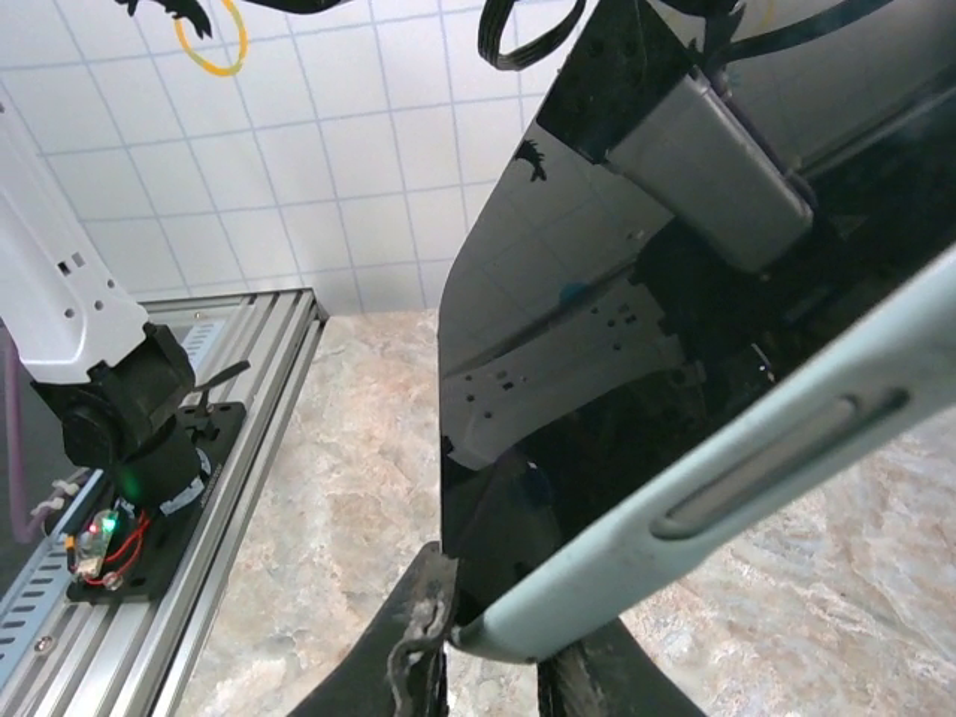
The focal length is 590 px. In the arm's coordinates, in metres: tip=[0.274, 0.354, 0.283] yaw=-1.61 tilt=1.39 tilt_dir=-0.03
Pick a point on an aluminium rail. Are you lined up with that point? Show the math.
Aluminium rail: pixel (224, 526)
Spot straight below the gripper: below the picture
Gap right in the picture ≈ -0.229 m
Gap up in the picture ≈ 0.229 m
Picture right, in the arm's axes = (cos(yaw), sin(yaw)) = (cos(-1.61), sin(-1.61)) = (-0.039, -0.999)
Picture up, in the arm's axes = (-sin(yaw), cos(yaw)) = (0.999, -0.039)
Move = gap right × picture right + gap up × picture up = -0.229 × (-0.039, -0.999) + 0.229 × (0.999, -0.039) = (0.238, 0.220) m
Target = tip + move = (0.274, 0.354) + (0.238, 0.220) = (0.512, 0.574) m
Distance to move = √(0.238² + 0.220²) = 0.324 m
Lined up (within 0.02 m)? 0.324 ≥ 0.02, so no
